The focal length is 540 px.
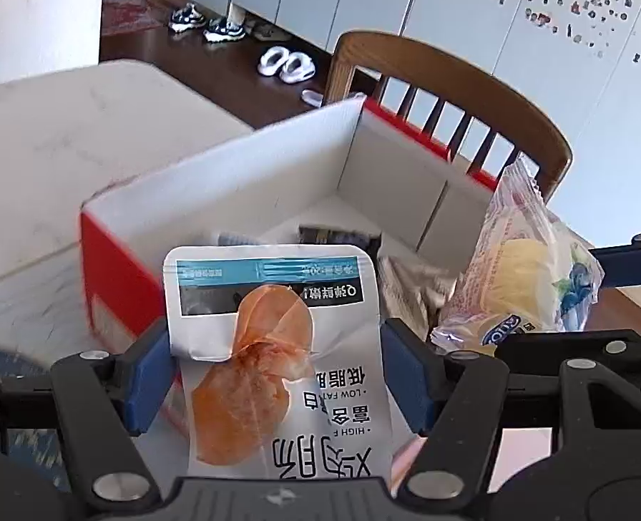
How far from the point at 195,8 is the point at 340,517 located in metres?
3.066

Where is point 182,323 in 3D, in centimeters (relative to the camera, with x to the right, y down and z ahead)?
(-3.7, 1.7, 14.3)

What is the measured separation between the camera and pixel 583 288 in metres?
0.200

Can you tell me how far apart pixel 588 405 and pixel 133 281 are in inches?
9.28

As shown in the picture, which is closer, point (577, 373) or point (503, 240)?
point (577, 373)

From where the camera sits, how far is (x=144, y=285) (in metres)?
0.260

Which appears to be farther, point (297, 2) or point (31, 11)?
point (297, 2)

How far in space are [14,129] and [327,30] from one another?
6.547 ft

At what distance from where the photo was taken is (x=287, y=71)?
2350mm

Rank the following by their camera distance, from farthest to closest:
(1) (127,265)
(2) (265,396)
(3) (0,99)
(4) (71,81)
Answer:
1. (4) (71,81)
2. (3) (0,99)
3. (1) (127,265)
4. (2) (265,396)

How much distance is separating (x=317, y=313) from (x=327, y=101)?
84.0cm

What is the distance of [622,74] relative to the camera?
1.531 metres

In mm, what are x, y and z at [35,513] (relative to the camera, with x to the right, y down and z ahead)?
(-33, 31, 53)

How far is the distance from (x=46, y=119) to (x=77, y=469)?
0.535 meters

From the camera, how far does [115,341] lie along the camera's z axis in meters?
0.321

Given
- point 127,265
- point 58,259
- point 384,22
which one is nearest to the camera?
point 127,265

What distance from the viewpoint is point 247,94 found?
2.241m

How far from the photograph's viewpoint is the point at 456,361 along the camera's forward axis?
107 mm

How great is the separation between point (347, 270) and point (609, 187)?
1895 mm

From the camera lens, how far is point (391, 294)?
0.409m

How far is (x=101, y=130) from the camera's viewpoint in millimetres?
512

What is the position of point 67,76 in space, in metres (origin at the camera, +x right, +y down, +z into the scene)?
(-0.304, -0.217, 0.568)
